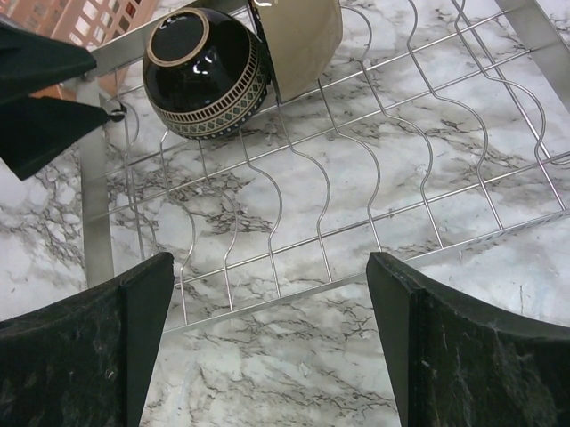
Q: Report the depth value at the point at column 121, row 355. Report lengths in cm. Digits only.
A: 10.0
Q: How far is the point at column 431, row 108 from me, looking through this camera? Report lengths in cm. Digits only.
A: 30.7
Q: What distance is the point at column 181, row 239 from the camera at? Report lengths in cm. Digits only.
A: 34.0
